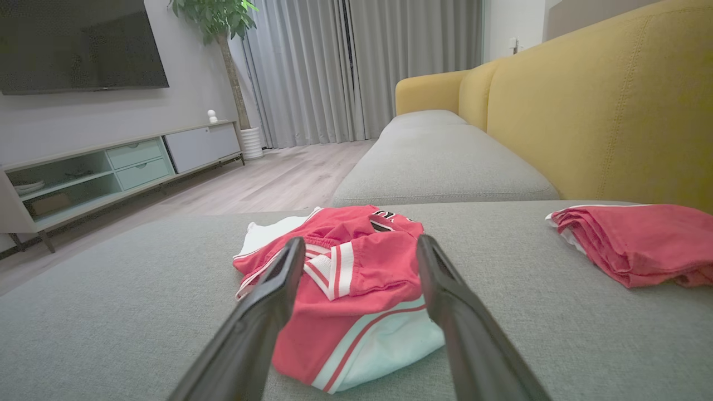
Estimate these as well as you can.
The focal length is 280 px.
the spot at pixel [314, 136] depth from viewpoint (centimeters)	388.5
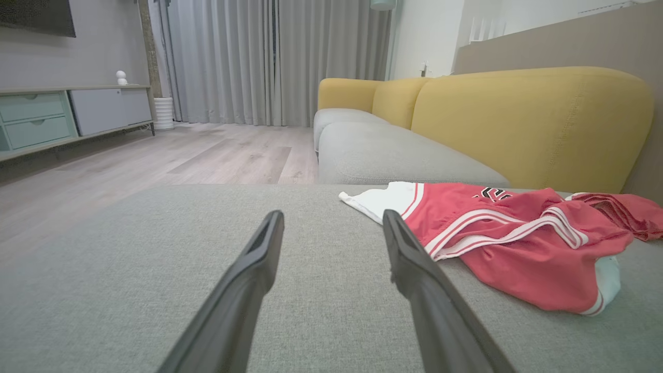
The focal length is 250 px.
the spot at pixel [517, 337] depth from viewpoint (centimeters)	20.9
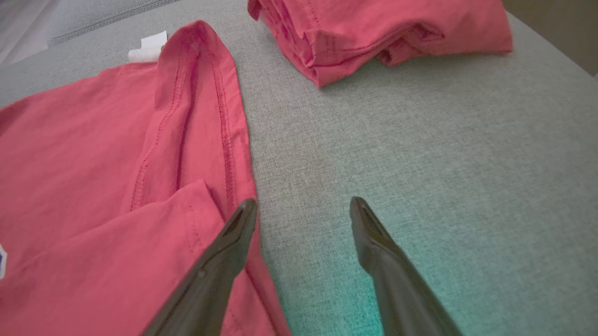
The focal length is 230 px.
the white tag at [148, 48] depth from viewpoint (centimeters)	18.9
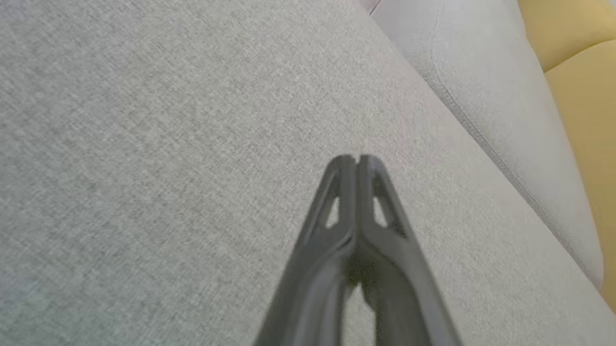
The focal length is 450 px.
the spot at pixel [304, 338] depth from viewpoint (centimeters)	6.3
